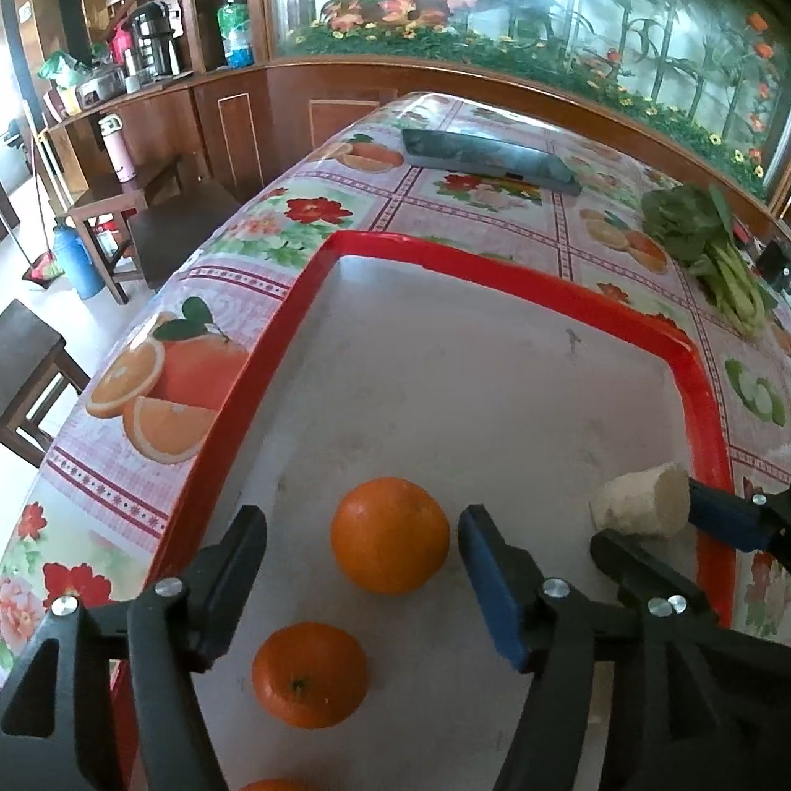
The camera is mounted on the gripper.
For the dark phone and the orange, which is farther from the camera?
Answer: the dark phone
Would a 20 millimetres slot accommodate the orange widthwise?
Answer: no
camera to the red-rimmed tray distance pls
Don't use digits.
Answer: one hundred thirty-six millimetres
